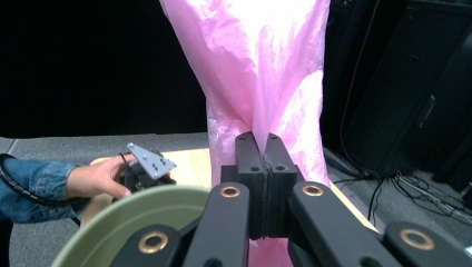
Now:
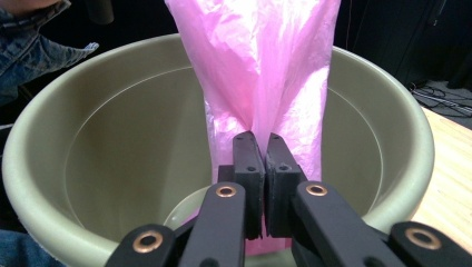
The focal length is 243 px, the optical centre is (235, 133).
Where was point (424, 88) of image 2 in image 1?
[410, 176]
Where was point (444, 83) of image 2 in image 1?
[429, 175]
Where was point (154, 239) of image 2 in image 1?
on the gripper
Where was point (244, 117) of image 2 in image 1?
moved
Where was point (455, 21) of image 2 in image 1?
[440, 125]
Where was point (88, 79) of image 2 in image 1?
[93, 231]
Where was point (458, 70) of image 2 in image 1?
[442, 166]
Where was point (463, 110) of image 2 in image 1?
[444, 208]
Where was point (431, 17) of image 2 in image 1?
[418, 119]
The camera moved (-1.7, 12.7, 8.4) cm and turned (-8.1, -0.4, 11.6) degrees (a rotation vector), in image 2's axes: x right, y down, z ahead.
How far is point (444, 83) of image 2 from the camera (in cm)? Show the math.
Match in image 1: (429, 175)
Lens distortion: small
Without the rotation = (429, 175) rotated by (8.1, 0.4, -11.6) degrees = (432, 101)
Parallax in y = 101 - 83 = 18 px
Pixels from centre = 101 - 133 = -32 px
Depth = (focal length * move down - pixels from centre * move ahead) / parallax = (243 * 12.7 - (-32) * 8.4) / 18 = (3086.1 - (-268.8)) / 18 = 3354.9 / 18 = 186.4 cm
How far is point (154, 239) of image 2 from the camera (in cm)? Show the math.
Match in image 1: it moves with the camera, so can't triangulate
Depth ~ 5.6 cm
